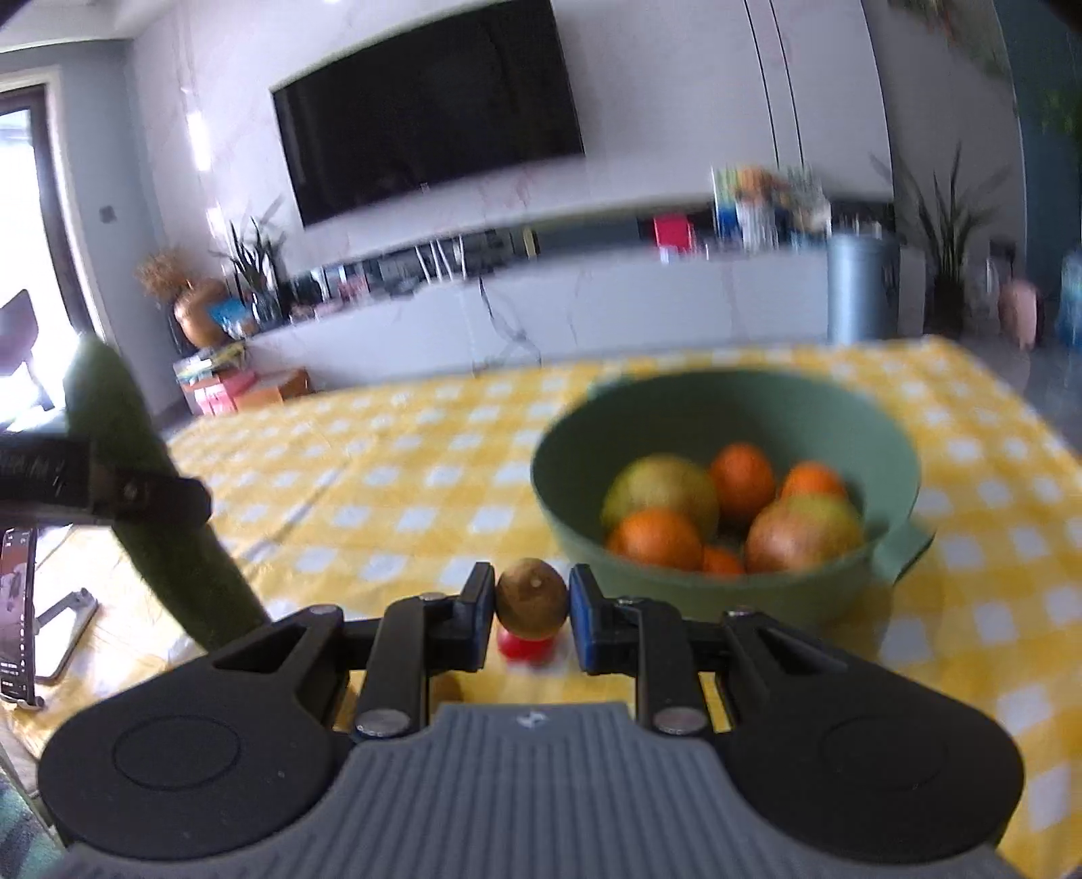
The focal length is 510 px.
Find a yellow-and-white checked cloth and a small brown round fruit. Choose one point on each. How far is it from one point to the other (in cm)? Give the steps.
Yellow-and-white checked cloth: at (362, 499), depth ≈ 41.1 cm
Small brown round fruit: at (531, 593), depth ≈ 12.9 cm
Difference across the image ≈ 14.3 cm
Depth difference = 41.1 − 12.9 = 28.2 cm
Distance = √(difference across the image² + depth difference²) = √(14.3² + 28.2²) = 31.6 cm
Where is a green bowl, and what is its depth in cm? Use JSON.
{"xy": [681, 413], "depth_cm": 31.6}
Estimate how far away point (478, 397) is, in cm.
54.6
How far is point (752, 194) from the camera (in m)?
1.47
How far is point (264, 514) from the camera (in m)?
0.42
